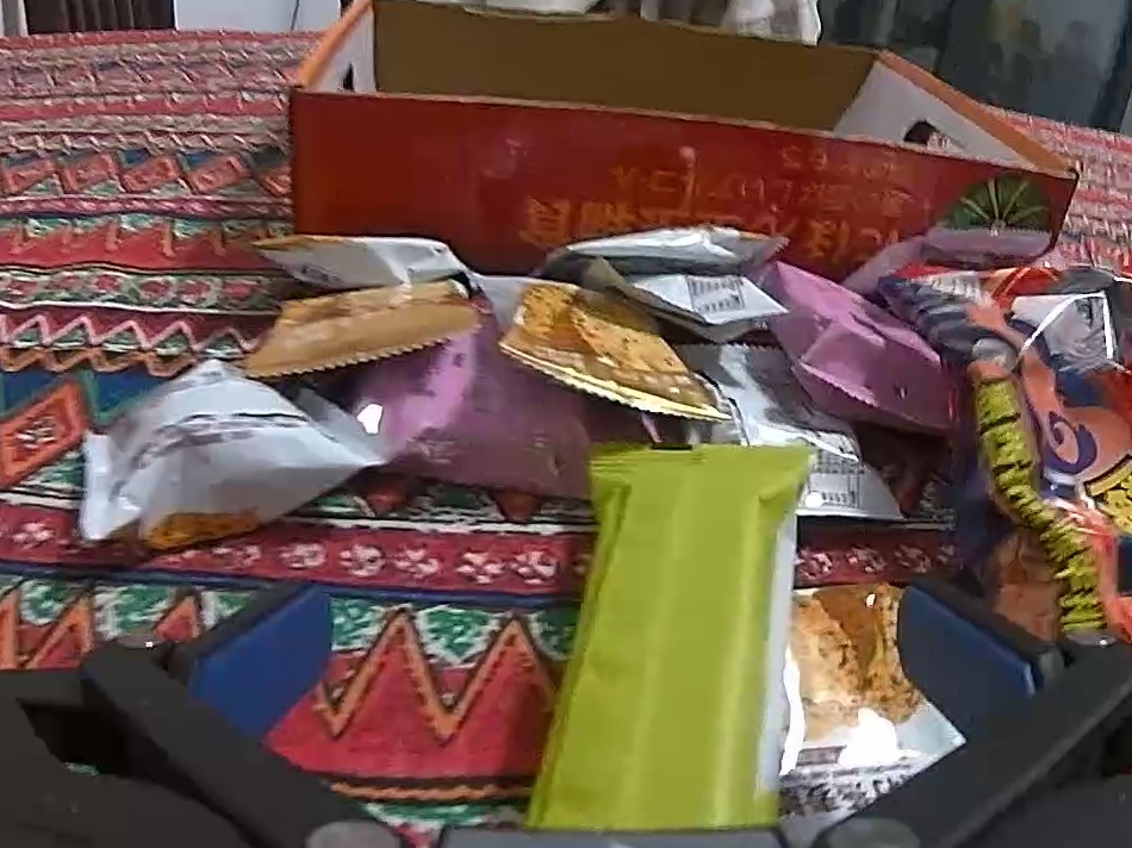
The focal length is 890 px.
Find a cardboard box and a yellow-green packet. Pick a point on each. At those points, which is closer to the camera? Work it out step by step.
Cardboard box: at (503, 135), depth ≈ 29.8 cm
Yellow-green packet: at (669, 721), depth ≈ 14.0 cm
Depths: 14.0 < 29.8
Closer to the camera: yellow-green packet
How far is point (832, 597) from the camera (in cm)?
18.7
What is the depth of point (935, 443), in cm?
26.8
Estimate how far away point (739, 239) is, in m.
0.287
